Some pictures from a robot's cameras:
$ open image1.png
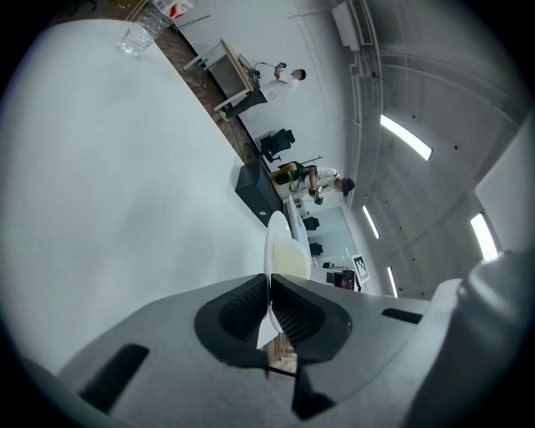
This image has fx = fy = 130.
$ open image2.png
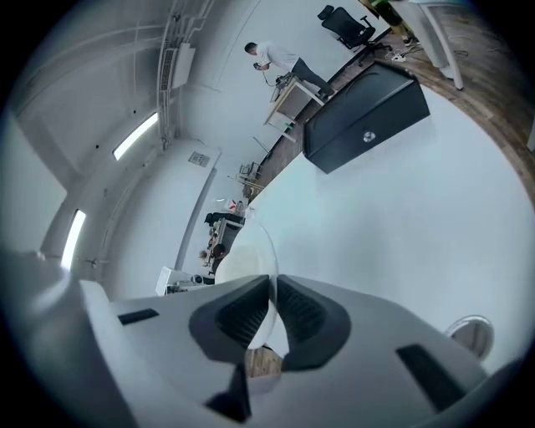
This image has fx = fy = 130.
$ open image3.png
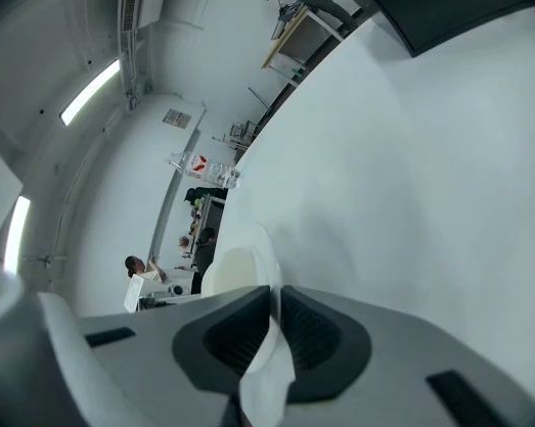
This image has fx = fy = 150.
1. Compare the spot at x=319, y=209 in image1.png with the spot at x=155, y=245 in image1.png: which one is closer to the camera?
The spot at x=155, y=245 in image1.png.
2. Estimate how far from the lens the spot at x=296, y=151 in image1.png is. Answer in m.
3.03 meters.
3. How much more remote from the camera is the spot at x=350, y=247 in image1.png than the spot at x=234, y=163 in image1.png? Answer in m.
3.31 meters.
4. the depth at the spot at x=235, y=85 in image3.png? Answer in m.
2.35 meters.
